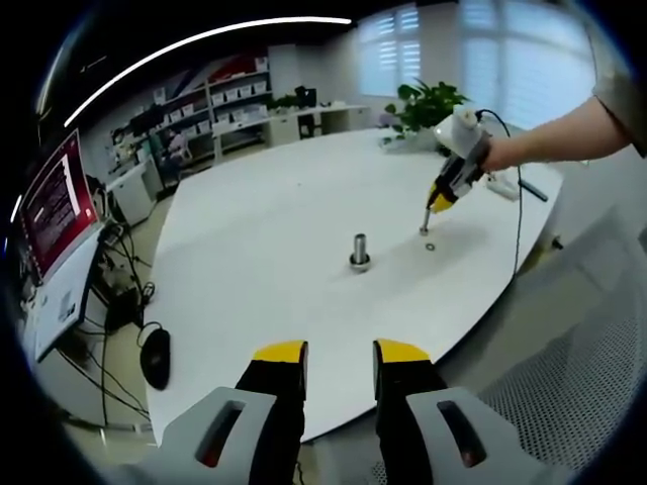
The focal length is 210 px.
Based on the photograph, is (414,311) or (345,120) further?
(345,120)

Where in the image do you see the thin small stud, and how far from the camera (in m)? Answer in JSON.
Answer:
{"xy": [425, 223], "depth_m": 0.427}

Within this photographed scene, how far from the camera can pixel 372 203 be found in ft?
1.766

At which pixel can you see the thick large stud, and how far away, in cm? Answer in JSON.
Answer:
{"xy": [358, 251], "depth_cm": 34.8}

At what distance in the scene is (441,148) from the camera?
901mm

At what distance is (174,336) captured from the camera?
27.1 centimetres

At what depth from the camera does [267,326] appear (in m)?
0.296

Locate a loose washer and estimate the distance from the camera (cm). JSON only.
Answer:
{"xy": [430, 245], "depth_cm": 40.8}

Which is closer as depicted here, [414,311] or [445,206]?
[414,311]

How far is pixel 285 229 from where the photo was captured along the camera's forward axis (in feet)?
1.556

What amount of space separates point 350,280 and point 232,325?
211 millimetres

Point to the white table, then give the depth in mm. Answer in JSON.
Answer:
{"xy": [253, 231], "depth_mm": 480}

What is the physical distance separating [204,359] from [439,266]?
431 mm

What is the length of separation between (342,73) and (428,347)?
506.8cm

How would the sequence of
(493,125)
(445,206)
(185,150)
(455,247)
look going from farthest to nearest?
(185,150), (493,125), (455,247), (445,206)

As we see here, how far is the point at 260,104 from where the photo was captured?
4.123 meters

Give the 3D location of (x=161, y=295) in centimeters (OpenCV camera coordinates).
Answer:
(-38.3, 10.6, 33.8)

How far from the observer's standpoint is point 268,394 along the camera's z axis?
6.1 centimetres

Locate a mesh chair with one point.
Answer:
[566,364]

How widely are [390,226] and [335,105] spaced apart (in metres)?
3.639

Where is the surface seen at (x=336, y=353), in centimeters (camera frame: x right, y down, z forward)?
(-0.2, 14.3, 26.3)

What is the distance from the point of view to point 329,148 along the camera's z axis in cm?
95.5
